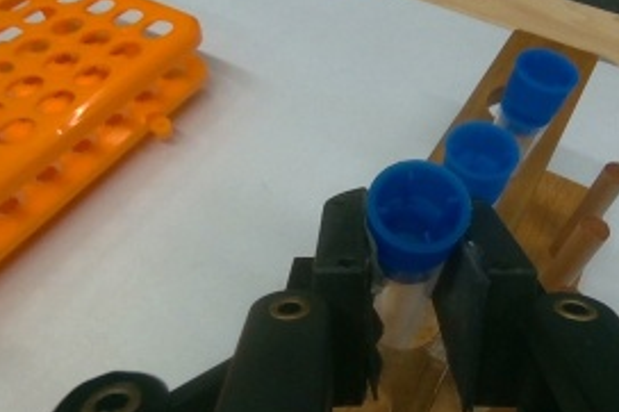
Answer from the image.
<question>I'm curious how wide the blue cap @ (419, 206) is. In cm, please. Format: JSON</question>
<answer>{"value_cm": 1.9}</answer>
